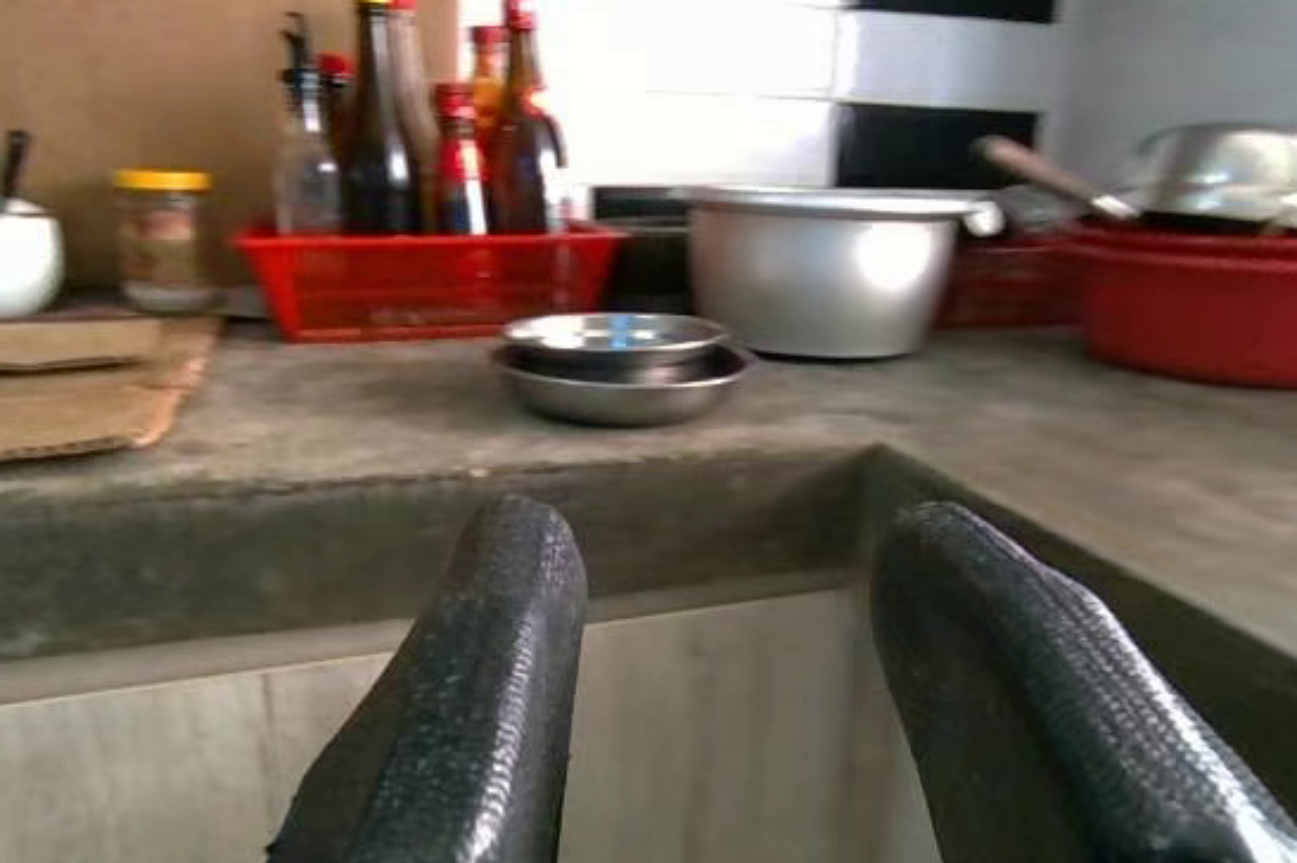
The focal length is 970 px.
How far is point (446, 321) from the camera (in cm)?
80.5
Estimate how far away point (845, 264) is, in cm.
70.6
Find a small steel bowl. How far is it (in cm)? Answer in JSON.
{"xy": [615, 401], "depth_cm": 53.2}
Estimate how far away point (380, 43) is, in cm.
77.4
